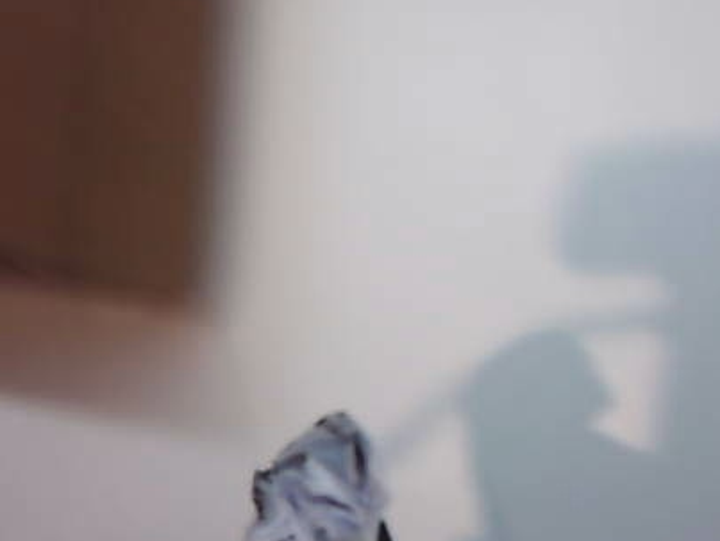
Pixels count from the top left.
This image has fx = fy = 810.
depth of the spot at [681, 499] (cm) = 16.5
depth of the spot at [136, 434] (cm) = 21.6
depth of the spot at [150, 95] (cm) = 22.4
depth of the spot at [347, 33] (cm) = 20.4
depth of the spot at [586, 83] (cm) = 18.0
